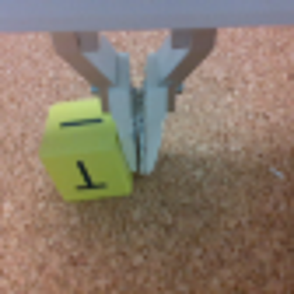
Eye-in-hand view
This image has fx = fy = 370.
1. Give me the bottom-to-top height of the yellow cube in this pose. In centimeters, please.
It's 3.7 centimetres tall.
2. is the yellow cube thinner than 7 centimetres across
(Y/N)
Y
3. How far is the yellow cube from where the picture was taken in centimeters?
15.4 centimetres or so.
